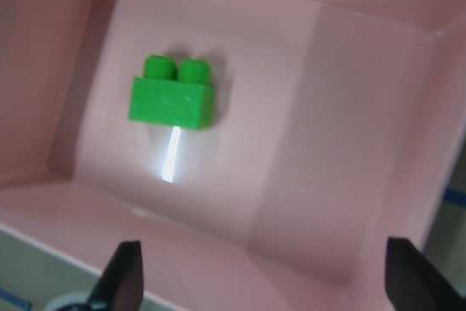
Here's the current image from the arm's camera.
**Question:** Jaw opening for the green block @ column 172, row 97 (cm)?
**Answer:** 6.7 cm

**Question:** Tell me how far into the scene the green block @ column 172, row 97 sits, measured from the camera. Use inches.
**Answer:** 12.8 in

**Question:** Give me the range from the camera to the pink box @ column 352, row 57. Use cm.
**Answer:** 32.3 cm

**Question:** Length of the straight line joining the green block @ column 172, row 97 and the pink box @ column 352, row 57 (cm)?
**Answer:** 14.9 cm

